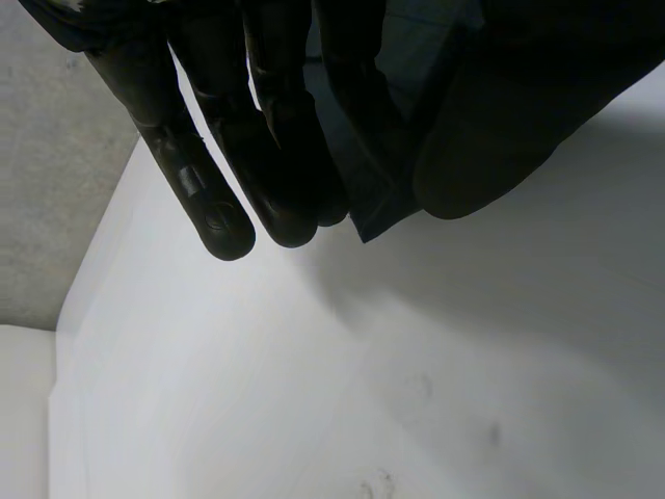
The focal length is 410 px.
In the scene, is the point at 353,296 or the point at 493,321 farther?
the point at 353,296

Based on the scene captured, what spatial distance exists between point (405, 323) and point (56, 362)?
0.550m

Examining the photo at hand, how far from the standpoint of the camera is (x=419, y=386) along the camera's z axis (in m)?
0.132

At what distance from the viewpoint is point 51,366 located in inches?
20.93

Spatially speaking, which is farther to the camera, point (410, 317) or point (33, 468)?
point (33, 468)

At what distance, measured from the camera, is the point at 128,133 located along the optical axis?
1.847 ft

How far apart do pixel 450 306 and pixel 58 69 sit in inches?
22.72

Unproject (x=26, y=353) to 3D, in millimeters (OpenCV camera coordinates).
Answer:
(-406, 134, 534)

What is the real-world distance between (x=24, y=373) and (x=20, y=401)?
0.049 meters

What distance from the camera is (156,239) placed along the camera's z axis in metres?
0.368

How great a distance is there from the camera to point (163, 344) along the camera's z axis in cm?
28.6

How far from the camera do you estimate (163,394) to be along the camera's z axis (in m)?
0.263

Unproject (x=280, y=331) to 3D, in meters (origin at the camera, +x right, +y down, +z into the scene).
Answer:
(-0.025, 0.037, 0.193)

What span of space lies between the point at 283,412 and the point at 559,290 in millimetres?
121

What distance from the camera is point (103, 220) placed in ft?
1.848

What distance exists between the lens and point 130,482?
0.850 feet

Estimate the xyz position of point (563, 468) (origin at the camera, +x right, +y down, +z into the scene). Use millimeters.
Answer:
(56, 52, 98)

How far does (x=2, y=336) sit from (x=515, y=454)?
2.152 ft

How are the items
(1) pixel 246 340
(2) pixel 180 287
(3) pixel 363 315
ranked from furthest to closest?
(2) pixel 180 287 → (1) pixel 246 340 → (3) pixel 363 315

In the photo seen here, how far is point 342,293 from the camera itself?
169 millimetres

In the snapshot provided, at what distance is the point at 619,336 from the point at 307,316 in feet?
0.386

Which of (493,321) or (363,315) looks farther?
(363,315)

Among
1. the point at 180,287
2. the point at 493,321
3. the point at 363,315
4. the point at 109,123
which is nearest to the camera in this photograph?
the point at 493,321
